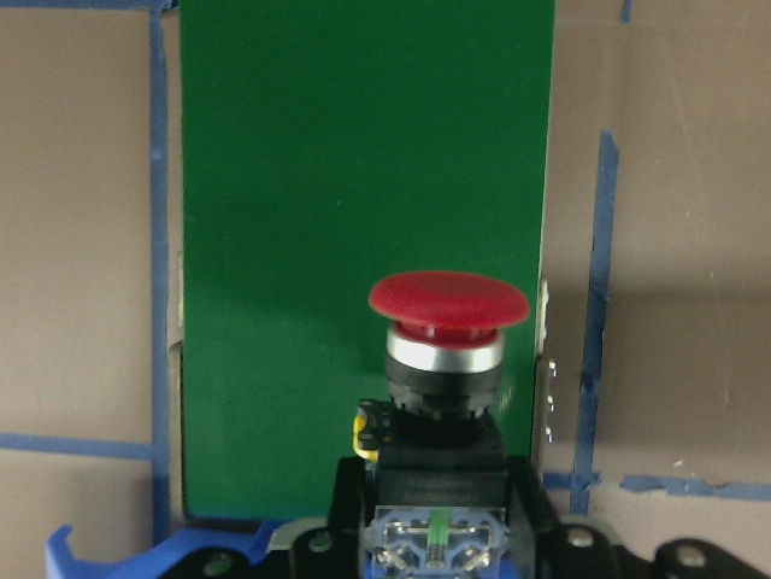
The estimate for the length of the red button is 0.039 meters.
